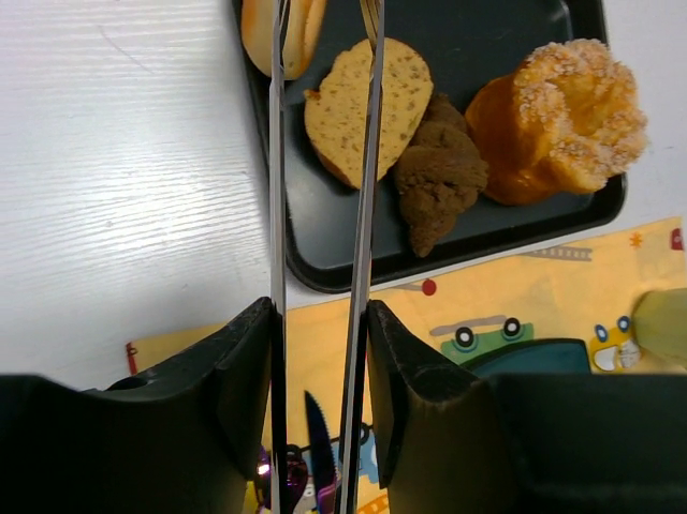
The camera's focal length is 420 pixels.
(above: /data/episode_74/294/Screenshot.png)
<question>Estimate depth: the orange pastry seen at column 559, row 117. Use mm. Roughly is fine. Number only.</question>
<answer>283</answer>
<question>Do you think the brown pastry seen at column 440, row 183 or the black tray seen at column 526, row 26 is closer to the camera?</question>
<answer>brown pastry</answer>
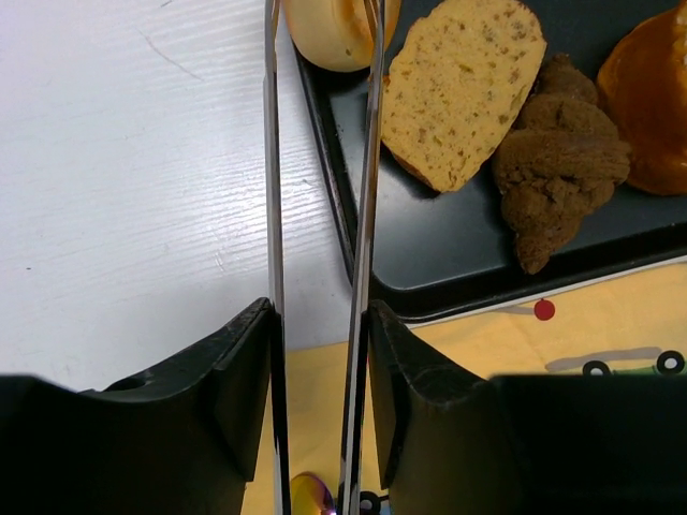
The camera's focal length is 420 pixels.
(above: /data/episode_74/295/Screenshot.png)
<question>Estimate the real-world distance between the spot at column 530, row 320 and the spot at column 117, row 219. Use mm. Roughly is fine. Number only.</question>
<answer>260</answer>
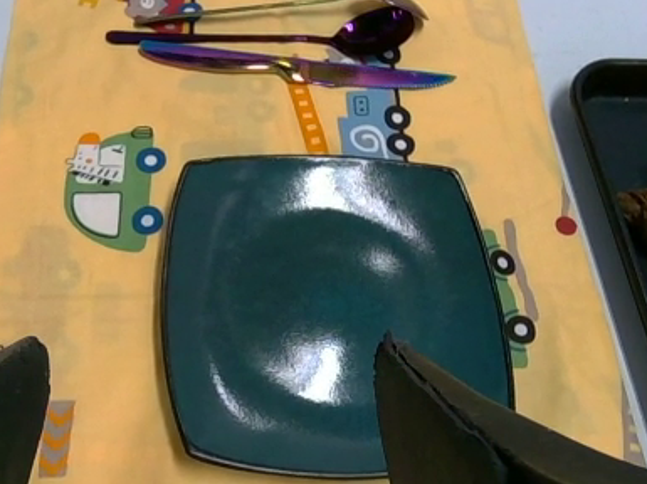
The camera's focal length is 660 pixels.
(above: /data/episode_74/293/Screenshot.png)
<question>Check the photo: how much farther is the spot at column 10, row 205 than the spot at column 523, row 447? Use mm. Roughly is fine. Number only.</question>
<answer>278</answer>
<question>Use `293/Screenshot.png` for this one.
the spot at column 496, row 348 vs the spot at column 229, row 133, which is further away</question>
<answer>spot at column 229, row 133</answer>
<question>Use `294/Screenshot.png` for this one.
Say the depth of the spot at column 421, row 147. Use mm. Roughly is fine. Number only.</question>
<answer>303</answer>
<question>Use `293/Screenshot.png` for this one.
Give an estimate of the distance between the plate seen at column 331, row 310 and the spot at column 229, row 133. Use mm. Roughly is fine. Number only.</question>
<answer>138</answer>
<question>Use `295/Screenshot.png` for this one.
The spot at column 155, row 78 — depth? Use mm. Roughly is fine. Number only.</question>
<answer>244</answer>
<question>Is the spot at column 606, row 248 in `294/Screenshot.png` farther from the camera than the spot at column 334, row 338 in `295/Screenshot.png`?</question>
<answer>yep</answer>
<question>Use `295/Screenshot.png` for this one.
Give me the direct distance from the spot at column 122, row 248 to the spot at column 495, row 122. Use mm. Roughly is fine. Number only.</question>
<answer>226</answer>
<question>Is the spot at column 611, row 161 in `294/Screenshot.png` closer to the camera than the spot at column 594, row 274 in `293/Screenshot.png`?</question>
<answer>yep</answer>
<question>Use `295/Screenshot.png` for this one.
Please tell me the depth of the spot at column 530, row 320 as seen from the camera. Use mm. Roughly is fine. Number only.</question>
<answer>266</answer>
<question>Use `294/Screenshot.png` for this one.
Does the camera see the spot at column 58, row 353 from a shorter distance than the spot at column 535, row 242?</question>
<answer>yep</answer>
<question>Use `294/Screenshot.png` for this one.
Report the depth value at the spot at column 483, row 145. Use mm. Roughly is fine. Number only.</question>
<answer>334</answer>
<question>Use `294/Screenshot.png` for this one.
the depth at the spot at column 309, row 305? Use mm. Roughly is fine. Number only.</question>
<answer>308</answer>
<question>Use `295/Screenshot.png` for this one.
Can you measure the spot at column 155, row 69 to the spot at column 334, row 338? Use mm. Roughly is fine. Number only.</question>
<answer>190</answer>
